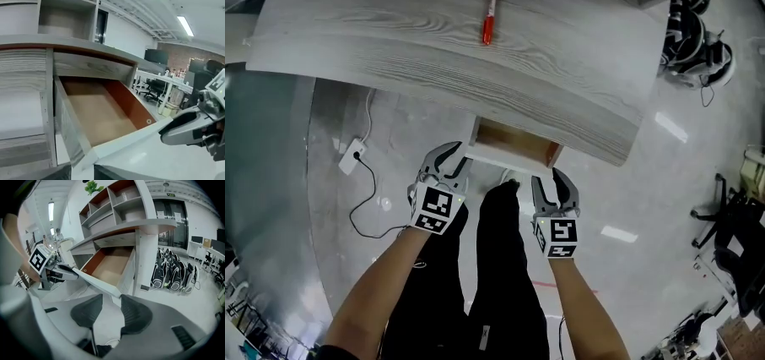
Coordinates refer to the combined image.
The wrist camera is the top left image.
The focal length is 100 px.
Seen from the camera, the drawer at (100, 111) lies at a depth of 9.3 in.
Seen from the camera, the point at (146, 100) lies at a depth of 120.8 in.
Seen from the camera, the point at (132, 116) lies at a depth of 10.1 in.
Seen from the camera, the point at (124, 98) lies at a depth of 11.0 in.
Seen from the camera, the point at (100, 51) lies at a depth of 6.1 in.
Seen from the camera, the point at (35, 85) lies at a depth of 5.3 in.
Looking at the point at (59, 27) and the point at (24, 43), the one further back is the point at (59, 27).
